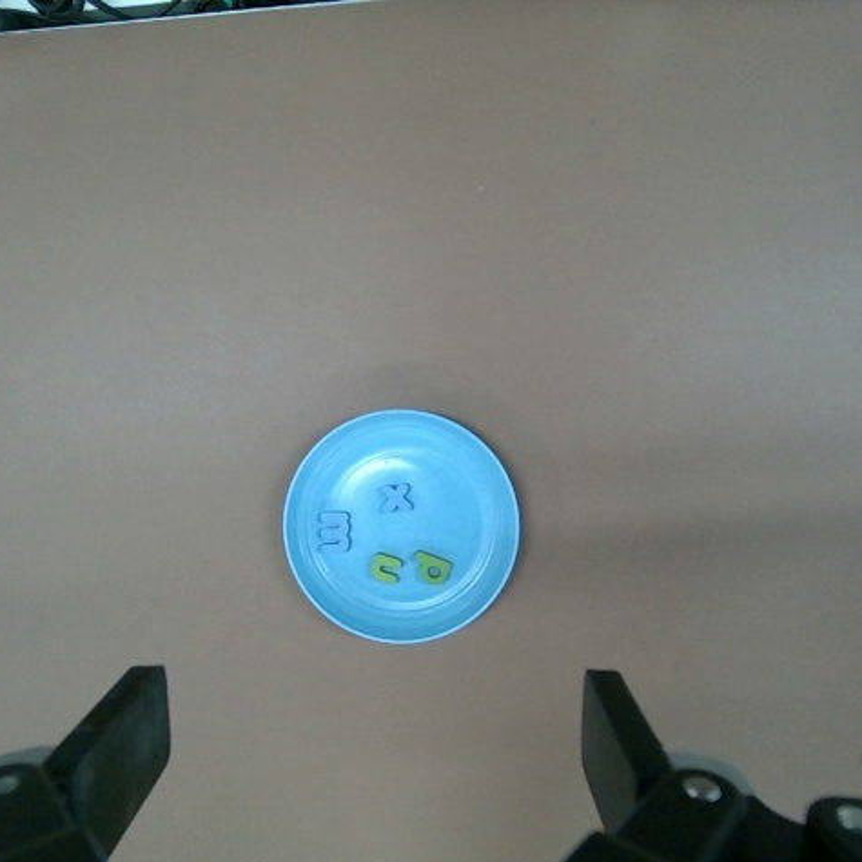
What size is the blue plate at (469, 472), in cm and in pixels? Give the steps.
True span: about 20.1 cm
Edge pixels: (284, 527), (519, 527)
Apparent span = 519 - 284 = 235 px
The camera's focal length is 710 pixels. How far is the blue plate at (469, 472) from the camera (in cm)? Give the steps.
Distance = focal length * true span / apparent span = 710 * 20.1 / 235 = 60.7 cm
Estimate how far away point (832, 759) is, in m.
0.617
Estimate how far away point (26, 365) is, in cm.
62.2
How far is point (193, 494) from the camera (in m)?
0.624
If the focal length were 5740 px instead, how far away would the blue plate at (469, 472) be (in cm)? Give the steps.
Distance = focal length * true span / apparent span = 5740 * 20.1 / 235 = 491.0 cm
